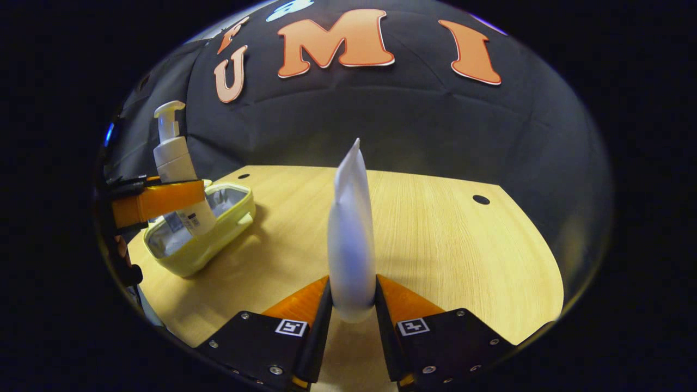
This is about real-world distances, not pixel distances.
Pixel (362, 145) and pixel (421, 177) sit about 0.219m from each other.
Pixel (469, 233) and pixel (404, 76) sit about 0.456m from each other.
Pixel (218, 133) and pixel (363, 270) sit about 0.906m from each other.
